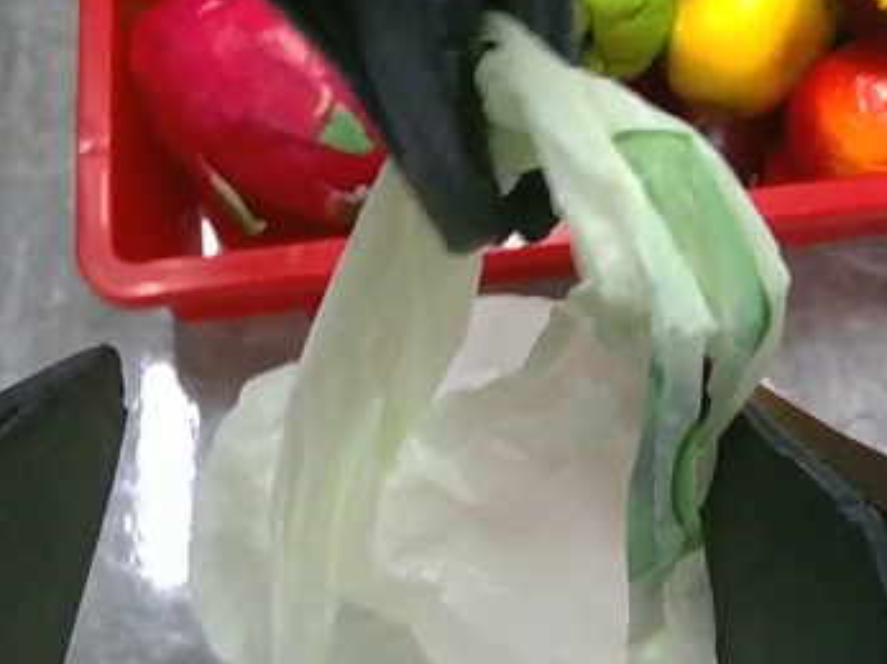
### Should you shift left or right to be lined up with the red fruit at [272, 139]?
Easy: left.

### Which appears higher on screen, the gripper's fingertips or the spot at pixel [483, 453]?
In the photo, the gripper's fingertips appear higher than the spot at pixel [483, 453].

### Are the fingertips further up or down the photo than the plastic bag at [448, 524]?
In the photo, the fingertips appear further up.

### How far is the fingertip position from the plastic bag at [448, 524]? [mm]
Around 33 mm, I'd say.

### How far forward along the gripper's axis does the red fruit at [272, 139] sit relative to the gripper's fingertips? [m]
The red fruit at [272, 139] is 0.175 m ahead.

